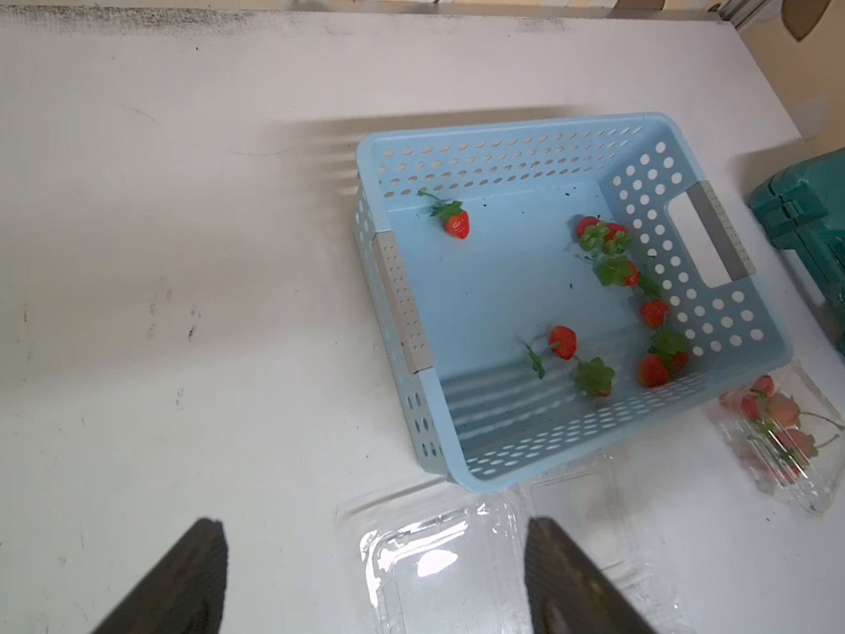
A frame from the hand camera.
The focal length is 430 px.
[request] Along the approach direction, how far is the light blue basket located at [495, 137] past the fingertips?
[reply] Close to 27.3 cm.
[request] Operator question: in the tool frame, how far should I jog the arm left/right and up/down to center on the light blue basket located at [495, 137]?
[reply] Move the gripper 8.8 cm to the right and 4.1 cm up.
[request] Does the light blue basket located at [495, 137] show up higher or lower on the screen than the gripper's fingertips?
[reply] The light blue basket located at [495, 137] is higher in the photo.
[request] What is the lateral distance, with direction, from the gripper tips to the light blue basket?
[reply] Estimate: 8.8 cm to the right.
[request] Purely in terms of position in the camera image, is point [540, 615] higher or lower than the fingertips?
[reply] In the camera image, point [540, 615] appears lower than the fingertips.
